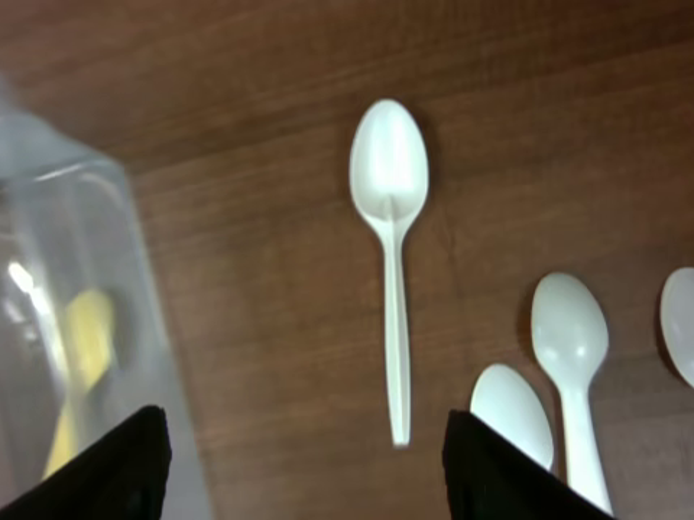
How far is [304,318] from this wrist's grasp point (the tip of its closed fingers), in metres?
0.147

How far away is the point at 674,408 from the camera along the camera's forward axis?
0.235 meters

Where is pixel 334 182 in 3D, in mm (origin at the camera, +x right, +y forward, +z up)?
(-7, 241, 40)

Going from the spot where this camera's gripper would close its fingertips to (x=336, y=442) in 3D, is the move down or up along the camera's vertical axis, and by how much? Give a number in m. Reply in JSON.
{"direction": "down", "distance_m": 0.059}

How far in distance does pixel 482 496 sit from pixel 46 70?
0.292 metres

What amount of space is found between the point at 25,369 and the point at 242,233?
145 mm

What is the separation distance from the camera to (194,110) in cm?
24.3

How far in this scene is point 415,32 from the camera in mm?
239

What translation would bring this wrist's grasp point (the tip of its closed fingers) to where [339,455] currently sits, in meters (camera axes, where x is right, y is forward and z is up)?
(0.004, 0.146, -0.066)

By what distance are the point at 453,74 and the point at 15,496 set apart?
1.080 feet

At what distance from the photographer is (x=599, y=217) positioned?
236mm

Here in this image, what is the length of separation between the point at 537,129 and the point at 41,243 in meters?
0.266

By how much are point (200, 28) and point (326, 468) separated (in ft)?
0.791

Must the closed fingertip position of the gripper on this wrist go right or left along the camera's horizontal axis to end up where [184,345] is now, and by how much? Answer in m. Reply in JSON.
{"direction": "left", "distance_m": 0.078}

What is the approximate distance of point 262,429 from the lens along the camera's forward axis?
24.2 centimetres

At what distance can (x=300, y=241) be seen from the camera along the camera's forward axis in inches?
9.50

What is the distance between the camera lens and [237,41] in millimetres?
242

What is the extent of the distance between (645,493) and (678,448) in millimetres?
26

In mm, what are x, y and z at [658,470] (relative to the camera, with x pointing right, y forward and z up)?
(147, 235, -100)

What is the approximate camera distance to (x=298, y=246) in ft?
0.791

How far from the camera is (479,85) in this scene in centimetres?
23.8

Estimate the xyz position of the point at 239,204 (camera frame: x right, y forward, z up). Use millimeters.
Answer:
(-57, 242, 29)
